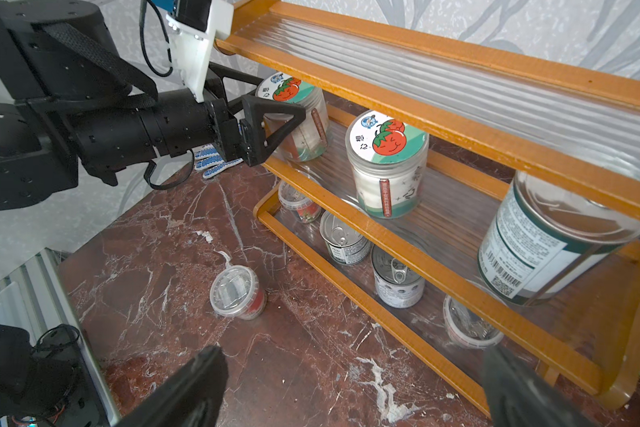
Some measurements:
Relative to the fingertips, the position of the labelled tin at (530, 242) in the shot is higher.
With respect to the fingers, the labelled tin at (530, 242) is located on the right.
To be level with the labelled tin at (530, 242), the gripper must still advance 3.6 inches.
